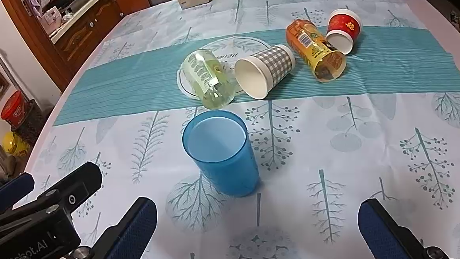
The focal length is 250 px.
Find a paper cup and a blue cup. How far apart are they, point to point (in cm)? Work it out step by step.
Paper cup: pixel (259, 73), depth ≈ 40.7 cm
Blue cup: pixel (217, 143), depth ≈ 26.8 cm
Gap across the image ≈ 12.1 cm
Depth gap = 40.7 - 26.8 = 13.9 cm
Distance = √(gap across the image² + depth gap²) = √(12.1² + 13.9²) = 18.4 cm
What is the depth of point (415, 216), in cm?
26.6
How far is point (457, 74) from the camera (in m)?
0.404
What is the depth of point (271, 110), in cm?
42.5
